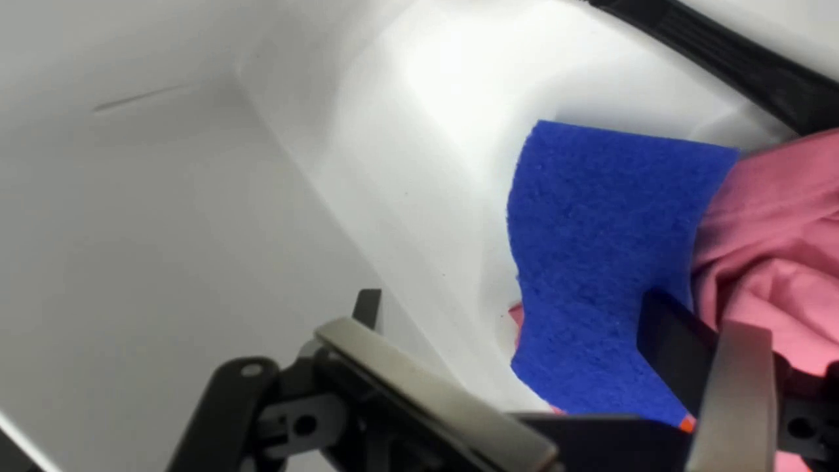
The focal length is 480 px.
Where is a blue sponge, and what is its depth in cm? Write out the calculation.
Location: (613, 191)
Edges: (512, 252), (689, 288)
Size in the image = sqrt((689 - 512)^2 + (288 - 252)^2) = 181 px
Real size ≈ 6.1 cm
Distance from the camera = focal length * real size / size in the image = 480 * 6.1 / 181 = 16.2 cm
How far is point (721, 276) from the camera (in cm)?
16.6
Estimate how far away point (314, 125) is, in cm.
23.7
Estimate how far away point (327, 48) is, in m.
0.215
